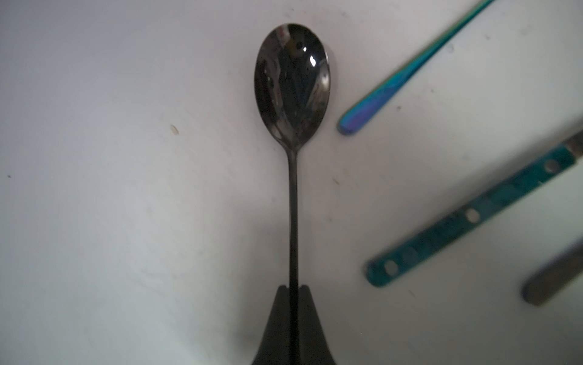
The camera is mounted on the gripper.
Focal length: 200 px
[INFO] the surface at (264, 349) / the surface at (386, 161) distance (cm): 9.6
[INFO] black spoon (x, y): (291, 85)
[INFO] distance camera to the surface at (514, 294) (cm): 10.1
